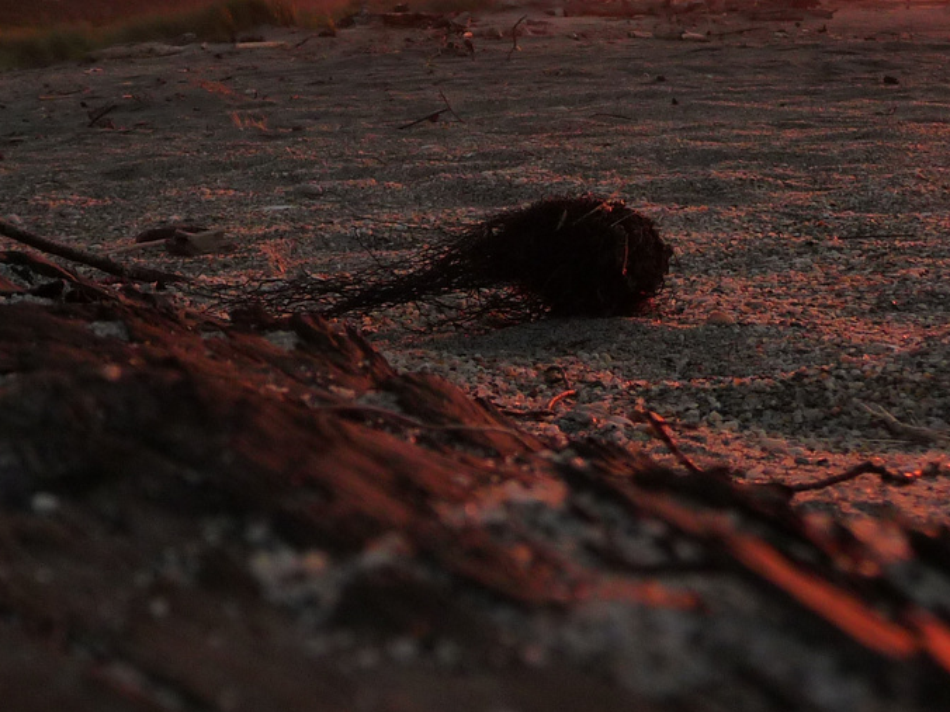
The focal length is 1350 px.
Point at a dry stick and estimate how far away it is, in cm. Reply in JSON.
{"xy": [34, 238], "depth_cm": 85.6}
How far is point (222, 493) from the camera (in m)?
0.48
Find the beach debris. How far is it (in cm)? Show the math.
Position in the image: (534, 260)
Endpoints: (300, 297), (668, 243)
Span in pixels = √((668 - 300)² + (297 - 243)²) = 372 px
Actual span ≈ 27.5 cm
Depth = focal length × actual span / span in pixels = 1350 × 27.5 / 372 = 99.8 cm
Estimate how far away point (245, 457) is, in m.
0.50
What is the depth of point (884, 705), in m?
0.40
